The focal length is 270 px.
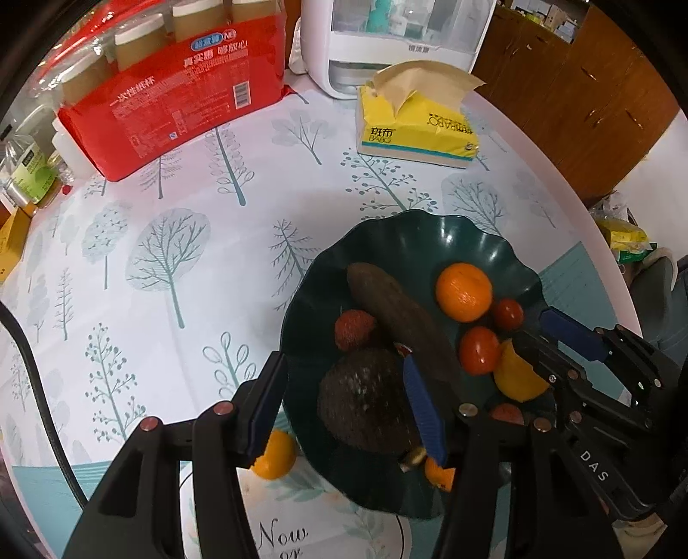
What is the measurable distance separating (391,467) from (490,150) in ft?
1.33

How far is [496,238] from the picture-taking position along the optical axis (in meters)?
0.21

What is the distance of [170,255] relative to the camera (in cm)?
20.3

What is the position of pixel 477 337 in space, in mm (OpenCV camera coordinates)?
(97, 33, 170)

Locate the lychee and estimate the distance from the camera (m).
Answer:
[353,329], 0.165 m

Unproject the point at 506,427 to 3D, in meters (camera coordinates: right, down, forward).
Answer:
(0.055, 0.046, 0.068)

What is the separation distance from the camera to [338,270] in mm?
190

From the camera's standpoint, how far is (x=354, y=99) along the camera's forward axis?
0.31m

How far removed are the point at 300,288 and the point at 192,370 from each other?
0.11 metres

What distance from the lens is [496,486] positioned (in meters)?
0.04

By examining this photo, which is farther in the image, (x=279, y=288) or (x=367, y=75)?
(x=367, y=75)

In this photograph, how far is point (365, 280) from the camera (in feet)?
0.58

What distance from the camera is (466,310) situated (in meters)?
0.17

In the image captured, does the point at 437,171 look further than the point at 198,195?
Yes

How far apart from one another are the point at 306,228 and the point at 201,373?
0.485ft

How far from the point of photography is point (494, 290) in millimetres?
208

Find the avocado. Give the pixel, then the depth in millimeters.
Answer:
(366, 400), 126 millimeters

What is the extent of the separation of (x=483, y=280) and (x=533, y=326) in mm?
77

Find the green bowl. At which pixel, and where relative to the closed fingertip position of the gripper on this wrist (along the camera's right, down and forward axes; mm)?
(412, 240), offset (58, -77, 79)

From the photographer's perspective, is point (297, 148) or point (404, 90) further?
point (297, 148)
